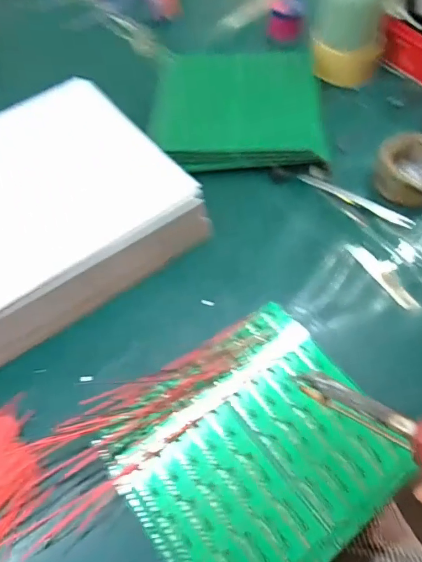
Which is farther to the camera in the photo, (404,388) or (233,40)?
(233,40)

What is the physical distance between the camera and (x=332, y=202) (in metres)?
0.546

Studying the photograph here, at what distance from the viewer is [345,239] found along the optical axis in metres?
0.512

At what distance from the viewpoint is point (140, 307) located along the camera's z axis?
0.479m

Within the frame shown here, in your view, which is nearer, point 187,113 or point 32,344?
point 32,344

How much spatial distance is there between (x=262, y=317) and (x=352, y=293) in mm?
109

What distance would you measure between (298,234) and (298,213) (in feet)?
0.104

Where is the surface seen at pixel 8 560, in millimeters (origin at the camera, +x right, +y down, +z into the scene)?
(-165, 229, 352)

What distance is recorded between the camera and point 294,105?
0.579m

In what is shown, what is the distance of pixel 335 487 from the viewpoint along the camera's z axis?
0.349 m

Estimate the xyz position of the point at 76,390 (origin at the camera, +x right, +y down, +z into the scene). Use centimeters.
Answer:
(-13.0, 10.7, 42.8)

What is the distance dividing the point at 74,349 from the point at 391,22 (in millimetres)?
621

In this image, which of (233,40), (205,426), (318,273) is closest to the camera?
(205,426)

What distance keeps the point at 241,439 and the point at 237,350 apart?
0.278ft

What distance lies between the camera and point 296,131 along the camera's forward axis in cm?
57.2

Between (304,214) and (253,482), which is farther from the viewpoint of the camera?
(304,214)

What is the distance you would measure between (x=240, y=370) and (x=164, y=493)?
126 mm

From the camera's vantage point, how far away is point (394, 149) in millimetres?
534

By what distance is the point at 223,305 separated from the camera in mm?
486

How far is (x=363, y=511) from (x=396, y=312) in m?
0.209

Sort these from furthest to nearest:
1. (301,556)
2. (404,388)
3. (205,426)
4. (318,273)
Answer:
(318,273) → (404,388) → (205,426) → (301,556)

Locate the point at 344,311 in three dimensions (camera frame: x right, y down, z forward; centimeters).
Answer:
(14.5, 3.4, 46.8)

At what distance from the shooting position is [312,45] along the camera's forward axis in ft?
2.102
